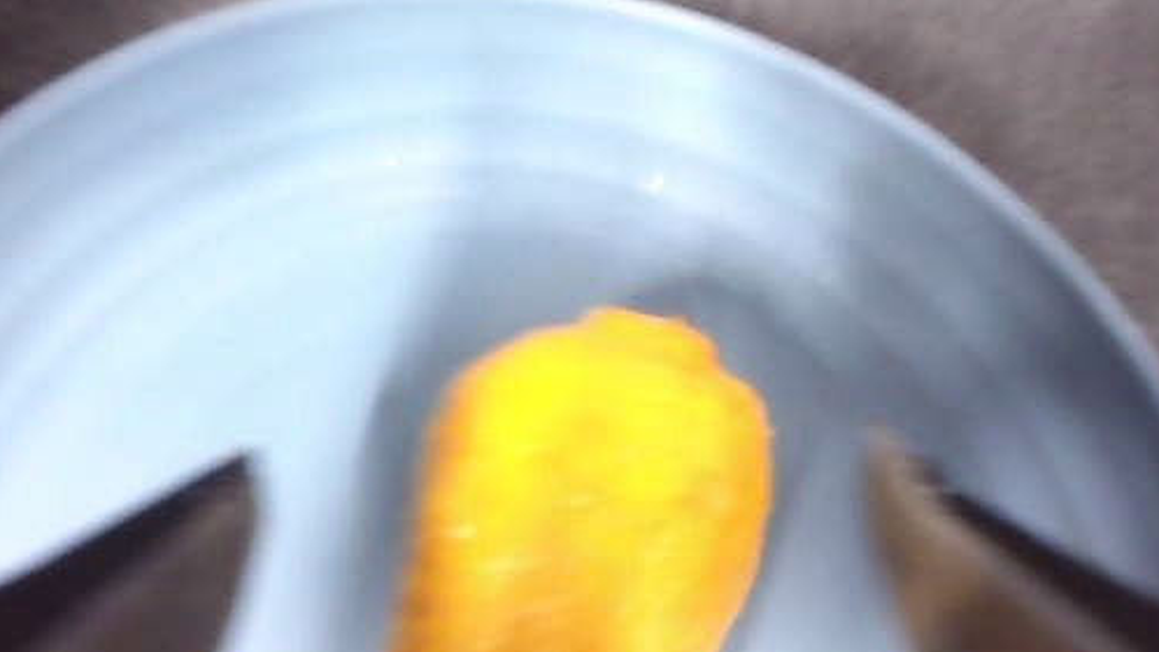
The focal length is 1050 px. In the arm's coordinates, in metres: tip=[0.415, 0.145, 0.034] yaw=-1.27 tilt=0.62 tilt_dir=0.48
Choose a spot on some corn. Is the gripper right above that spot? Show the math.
Corn: at (587, 578)
Going straight down, the gripper lands at: (569, 476)
Gap right in the image: about 0.005 m
Gap up in the image: about -0.012 m
Image right, in the arm's axes = (cos(yaw), sin(yaw)) = (cos(-1.27), sin(-1.27)) = (0.296, -0.955)
Image up, in the arm's axes = (-sin(yaw), cos(yaw)) = (0.955, 0.296)
Move = gap right * image right + gap up * image up = 0.005 * (0.296, -0.955) + (-0.012) * (0.955, 0.296) = (-0.010, -0.008) m
New position = tip + move = (0.415, 0.145) + (-0.010, -0.008) = (0.405, 0.137) m
Distance to move = sqrt((-0.010)^2 + (-0.008)^2) = 0.013 m
Lined up (within 0.02 m)? 0.013 < 0.02, so yes
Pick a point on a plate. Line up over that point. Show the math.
Plate: at (389, 182)
Going straight down, the gripper lands at: (569, 476)
Gap right in the image: about -0.027 m
Gap up in the image: about 0.041 m
Image right, in the arm's axes = (cos(yaw), sin(yaw)) = (cos(-1.27), sin(-1.27)) = (0.296, -0.955)
Image up, in the arm's axes = (-sin(yaw), cos(yaw)) = (0.955, 0.296)
Move = gap right * image right + gap up * image up = -0.027 * (0.296, -0.955) + 0.041 * (0.955, 0.296) = (0.031, 0.038) m
New position = tip + move = (0.415, 0.145) + (0.031, 0.038) = (0.446, 0.183) m
Distance to move = sqrt(0.031^2 + 0.038^2) = 0.049 m
Lined up before moving (within 0.02 m)? 0.049 >= 0.02, so no
